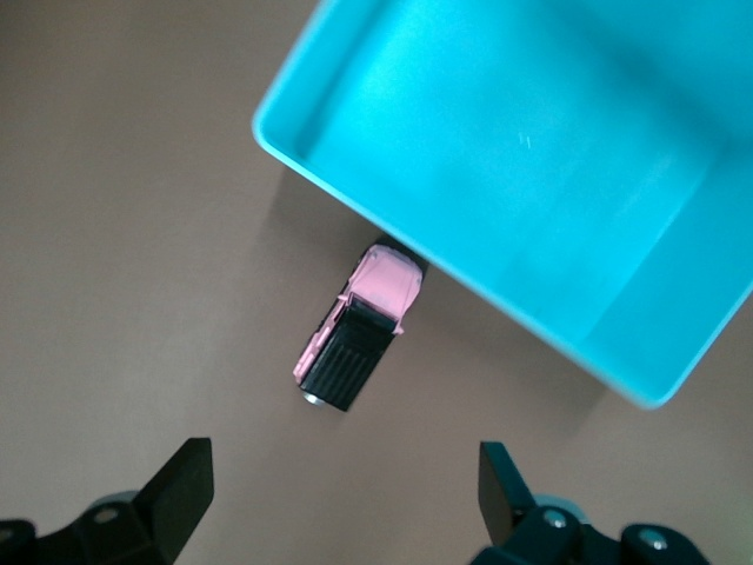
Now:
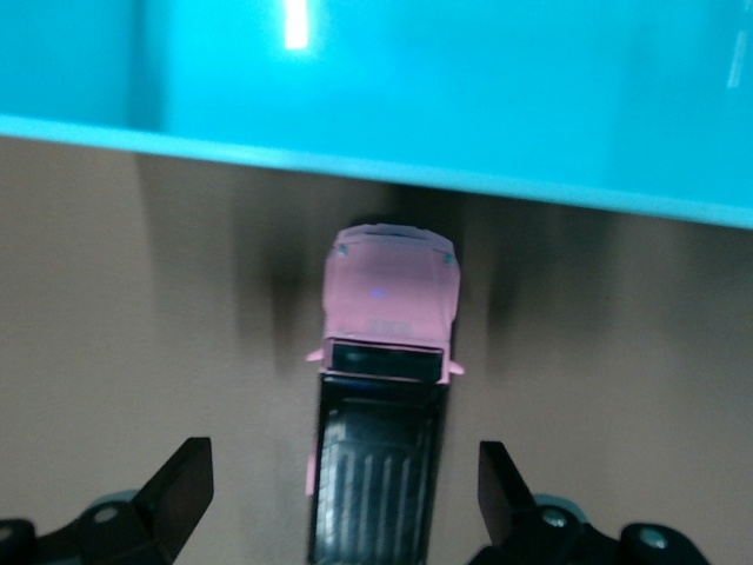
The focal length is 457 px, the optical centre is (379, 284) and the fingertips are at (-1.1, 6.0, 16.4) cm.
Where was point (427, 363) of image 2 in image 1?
[393, 321]
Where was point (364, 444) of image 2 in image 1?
[350, 343]
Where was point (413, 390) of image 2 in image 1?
[380, 329]
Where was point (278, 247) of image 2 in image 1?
[336, 235]
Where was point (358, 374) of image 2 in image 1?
[360, 314]
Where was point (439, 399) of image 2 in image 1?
[391, 339]
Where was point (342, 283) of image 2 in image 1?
[368, 271]
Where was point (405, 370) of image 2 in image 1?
[379, 320]
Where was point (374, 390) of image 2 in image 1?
[365, 322]
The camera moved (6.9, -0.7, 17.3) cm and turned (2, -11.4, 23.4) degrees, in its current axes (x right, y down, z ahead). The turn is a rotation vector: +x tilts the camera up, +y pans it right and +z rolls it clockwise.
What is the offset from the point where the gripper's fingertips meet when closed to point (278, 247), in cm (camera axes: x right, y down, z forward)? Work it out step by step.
Match in image 1: (336, 235)
Lens distortion: small
With the camera's turn undone = (336, 235) rotated by (-2, 11.4, -23.4) degrees = (412, 253)
Shift in x = 412 − 278 = 134 px
Pixels from centre = 412 − 379 = 33 px
Depth = (focal length × move right − pixels from centre × move ahead) ÷ shift = (457 × 6.9 − 33 × 17.3) ÷ 134 = (3153.3 − 570.9) ÷ 134 = 2582.4 ÷ 134 = 19.3 cm
Right of the camera = (x − centre x) × depth ÷ focal length = (278 − 379) × 19.3 ÷ 457 = -4.3 cm
Down from the camera = (y − centre y) × depth ÷ focal length = (247 − 284) × 19.3 ÷ 457 = -1.6 cm
Offset = (right, down, depth) − fingertips = (-4.3, -1.6, 19.3) − (-1.1, 6.0, 16.4) = (-3.2, -7.6, 2.9) cm
Between the fingers? no
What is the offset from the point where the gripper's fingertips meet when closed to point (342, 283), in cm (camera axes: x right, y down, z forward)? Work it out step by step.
Match in image 1: (368, 271)
Lens distortion: small
With the camera's turn undone = (368, 271) rotated by (-2, 11.4, -23.4) degrees = (456, 273)
Shift in x = 456 − 342 = 114 px
Pixels from centre = 456 − 379 = 77 px
Depth = (focal length × move right − pixels from centre × move ahead) ÷ shift = (457 × 6.9 − 77 × 17.3) ÷ 114 = (3153.3 − 1332.1) ÷ 114 = 1821.2 ÷ 114 = 16.0 cm
Right of the camera = (x − centre x) × depth ÷ focal length = (342 − 379) × 16.0 ÷ 457 = -1.3 cm
Down from the camera = (y − centre y) × depth ÷ focal length = (283 − 284) × 16.0 ÷ 457 = 0.0 cm
Offset = (right, down, depth) − fingertips = (-1.3, 0.0, 16.0) − (-1.1, 6.0, 16.4) = (-0.2, -6.0, -0.4) cm
Between the fingers? no
